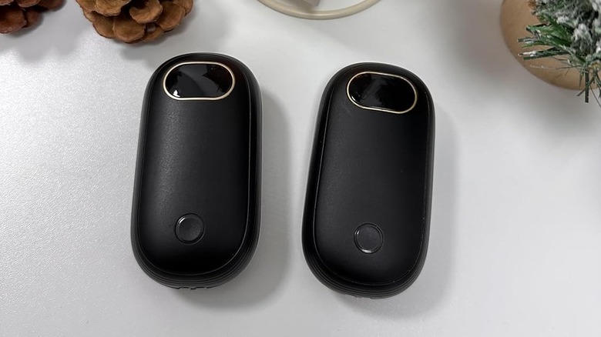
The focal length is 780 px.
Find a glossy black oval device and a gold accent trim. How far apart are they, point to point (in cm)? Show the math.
Glossy black oval device: at (370, 181), depth: about 30.9 cm
Gold accent trim: at (381, 108), depth: about 31.6 cm
Offset across the image: about 2.9 cm
Depth offset = 31.6 - 30.9 = 0.7 cm
Distance = sqrt(offset across the image^2 + depth offset^2) = sqrt(2.9^2 + 0.7^2) = 3.0 cm
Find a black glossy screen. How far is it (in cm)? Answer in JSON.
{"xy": [382, 92], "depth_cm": 31.9}
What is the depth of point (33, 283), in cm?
32.1
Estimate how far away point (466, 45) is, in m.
0.36
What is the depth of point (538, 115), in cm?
35.0
